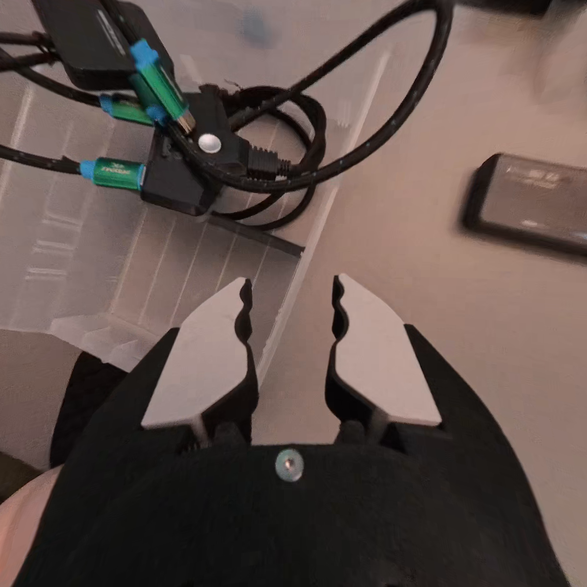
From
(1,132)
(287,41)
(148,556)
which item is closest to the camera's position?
(148,556)

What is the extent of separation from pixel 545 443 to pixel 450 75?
336 mm

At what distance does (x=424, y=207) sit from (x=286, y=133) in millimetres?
149

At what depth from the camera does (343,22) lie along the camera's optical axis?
0.231m

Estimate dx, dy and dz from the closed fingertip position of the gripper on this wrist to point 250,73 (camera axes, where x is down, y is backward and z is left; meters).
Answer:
(-0.210, -0.098, 0.041)

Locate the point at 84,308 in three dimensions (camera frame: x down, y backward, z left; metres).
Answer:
(0.015, -0.243, 0.206)

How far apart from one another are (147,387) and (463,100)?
31.2cm

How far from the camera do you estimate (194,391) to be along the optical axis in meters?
0.069

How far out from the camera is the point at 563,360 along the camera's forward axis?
0.211 m

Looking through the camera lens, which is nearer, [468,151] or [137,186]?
[137,186]

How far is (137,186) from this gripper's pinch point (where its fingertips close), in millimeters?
113

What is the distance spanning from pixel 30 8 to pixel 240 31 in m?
0.253

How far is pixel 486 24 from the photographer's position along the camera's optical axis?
0.214 m

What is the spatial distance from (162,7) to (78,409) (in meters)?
0.428

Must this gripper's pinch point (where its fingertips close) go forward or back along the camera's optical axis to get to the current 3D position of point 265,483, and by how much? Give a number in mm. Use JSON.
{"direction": "back", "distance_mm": 97}

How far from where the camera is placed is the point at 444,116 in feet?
0.722

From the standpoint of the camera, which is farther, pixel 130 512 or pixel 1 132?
pixel 1 132

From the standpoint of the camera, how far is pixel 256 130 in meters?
0.244

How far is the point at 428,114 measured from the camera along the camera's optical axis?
22.2 cm

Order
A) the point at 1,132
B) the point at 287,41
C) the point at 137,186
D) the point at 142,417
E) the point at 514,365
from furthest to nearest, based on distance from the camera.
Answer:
the point at 1,132, the point at 287,41, the point at 514,365, the point at 137,186, the point at 142,417

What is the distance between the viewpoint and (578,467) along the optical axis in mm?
217

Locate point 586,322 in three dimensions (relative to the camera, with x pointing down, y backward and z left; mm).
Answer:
(24, -208, -247)

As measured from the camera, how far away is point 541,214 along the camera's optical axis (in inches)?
7.48

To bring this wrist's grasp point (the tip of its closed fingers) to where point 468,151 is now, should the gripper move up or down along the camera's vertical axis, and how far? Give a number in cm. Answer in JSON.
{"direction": "up", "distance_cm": 11.8}

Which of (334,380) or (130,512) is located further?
(334,380)

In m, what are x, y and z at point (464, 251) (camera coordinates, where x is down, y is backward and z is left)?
(-0.038, -0.220, -0.153)

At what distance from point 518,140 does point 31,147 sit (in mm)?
376
